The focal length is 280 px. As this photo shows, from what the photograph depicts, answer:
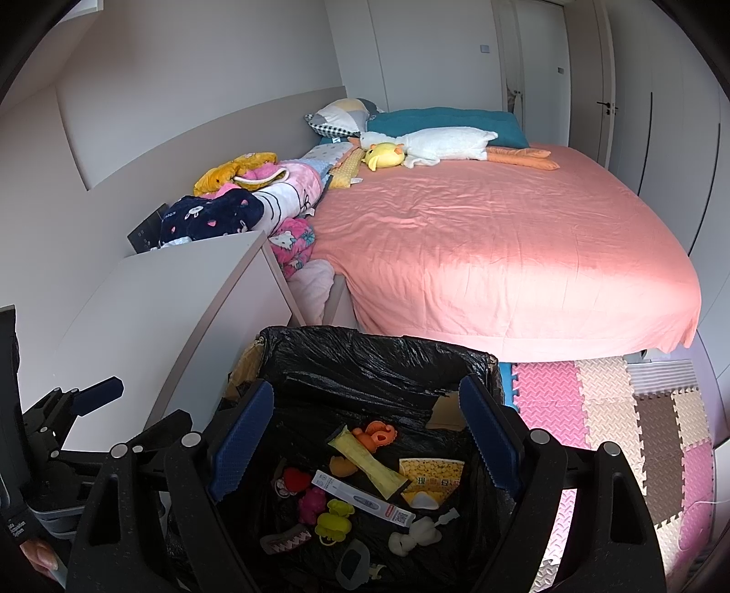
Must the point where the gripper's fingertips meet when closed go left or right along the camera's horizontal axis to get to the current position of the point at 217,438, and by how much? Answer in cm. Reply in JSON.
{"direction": "left", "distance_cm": 4.6}

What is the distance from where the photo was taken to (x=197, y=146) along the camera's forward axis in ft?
2.326

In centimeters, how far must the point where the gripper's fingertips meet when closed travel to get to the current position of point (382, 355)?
20.6

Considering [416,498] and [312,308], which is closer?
[416,498]

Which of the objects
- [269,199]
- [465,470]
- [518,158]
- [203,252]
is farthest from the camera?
[518,158]

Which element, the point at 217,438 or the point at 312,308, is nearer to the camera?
the point at 217,438

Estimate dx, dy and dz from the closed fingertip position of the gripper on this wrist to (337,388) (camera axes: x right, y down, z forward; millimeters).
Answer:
(-45, 82, 273)

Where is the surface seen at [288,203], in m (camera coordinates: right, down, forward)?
(-0.246, -0.331, 0.813)

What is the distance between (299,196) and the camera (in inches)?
34.48

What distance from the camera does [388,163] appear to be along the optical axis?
125.6 centimetres

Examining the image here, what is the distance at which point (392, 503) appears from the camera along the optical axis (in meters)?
0.342

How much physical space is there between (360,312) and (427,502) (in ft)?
2.018

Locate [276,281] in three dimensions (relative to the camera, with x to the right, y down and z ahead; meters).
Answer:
(-0.151, -0.046, 0.450)

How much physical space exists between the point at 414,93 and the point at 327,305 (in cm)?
250.0

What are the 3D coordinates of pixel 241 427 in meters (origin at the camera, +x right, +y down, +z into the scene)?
(-0.041, 0.039, 0.080)

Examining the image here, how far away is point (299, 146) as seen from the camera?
1.415 meters

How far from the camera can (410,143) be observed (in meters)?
1.267

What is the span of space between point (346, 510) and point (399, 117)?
1.901m

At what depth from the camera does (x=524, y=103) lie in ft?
8.243

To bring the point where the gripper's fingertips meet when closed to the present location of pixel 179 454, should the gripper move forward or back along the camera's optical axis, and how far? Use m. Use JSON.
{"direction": "back", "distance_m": 0.071}

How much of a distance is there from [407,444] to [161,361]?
379 mm

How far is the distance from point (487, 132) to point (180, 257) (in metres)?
1.473

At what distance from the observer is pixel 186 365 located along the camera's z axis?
25.7 cm

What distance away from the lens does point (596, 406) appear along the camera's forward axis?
0.745 meters

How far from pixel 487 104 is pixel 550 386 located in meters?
2.610

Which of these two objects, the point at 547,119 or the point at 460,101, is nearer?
the point at 460,101

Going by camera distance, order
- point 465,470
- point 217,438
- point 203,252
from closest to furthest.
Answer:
point 217,438
point 465,470
point 203,252
